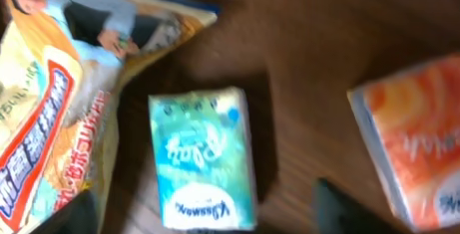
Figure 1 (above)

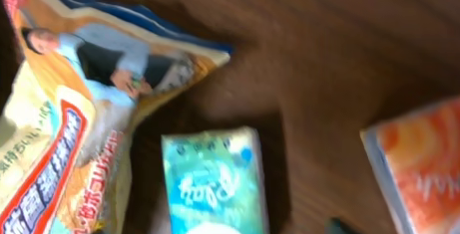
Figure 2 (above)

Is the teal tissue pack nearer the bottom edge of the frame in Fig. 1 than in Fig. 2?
no
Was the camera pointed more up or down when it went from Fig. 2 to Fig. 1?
down
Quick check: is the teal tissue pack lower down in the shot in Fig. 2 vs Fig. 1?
yes
